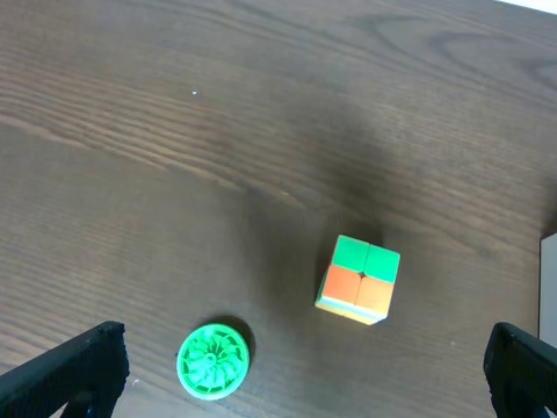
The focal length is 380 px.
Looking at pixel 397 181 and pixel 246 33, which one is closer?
pixel 397 181

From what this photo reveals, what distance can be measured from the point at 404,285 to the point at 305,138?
6.62 inches

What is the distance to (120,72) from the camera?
406 mm

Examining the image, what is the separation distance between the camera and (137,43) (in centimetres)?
42.2

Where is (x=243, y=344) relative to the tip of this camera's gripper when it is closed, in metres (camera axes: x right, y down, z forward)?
(-0.031, 0.066, 0.185)

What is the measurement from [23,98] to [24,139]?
0.167 feet

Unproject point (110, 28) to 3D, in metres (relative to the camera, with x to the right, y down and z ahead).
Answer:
(-0.187, -0.202, 0.430)

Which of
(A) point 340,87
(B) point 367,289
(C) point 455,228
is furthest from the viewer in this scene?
(A) point 340,87

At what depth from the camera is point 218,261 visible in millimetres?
328

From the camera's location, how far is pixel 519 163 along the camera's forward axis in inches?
14.50

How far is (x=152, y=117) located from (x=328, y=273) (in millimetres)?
240

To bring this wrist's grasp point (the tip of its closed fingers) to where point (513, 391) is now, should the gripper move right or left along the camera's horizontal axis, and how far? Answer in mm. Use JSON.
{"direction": "right", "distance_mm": 49}

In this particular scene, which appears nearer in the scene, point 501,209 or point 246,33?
point 501,209

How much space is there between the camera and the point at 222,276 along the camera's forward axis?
323mm

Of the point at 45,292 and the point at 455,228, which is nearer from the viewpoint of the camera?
the point at 45,292

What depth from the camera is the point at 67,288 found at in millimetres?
318

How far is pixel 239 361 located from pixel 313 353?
0.202ft

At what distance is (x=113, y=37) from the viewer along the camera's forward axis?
0.424m

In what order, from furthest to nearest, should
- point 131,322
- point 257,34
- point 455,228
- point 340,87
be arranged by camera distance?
point 257,34
point 340,87
point 455,228
point 131,322

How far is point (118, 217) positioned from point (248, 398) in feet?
0.621

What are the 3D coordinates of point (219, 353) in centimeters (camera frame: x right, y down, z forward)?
(-4.2, 10.5, 27.7)

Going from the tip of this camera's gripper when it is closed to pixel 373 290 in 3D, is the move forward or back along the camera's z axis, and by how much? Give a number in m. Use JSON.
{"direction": "forward", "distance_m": 0.173}

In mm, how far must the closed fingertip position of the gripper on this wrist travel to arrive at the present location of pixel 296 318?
222

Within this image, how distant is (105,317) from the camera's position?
310mm

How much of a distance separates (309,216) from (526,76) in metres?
0.308

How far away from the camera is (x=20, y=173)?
0.358 m

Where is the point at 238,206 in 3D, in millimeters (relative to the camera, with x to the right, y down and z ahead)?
(-36, -3, 348)
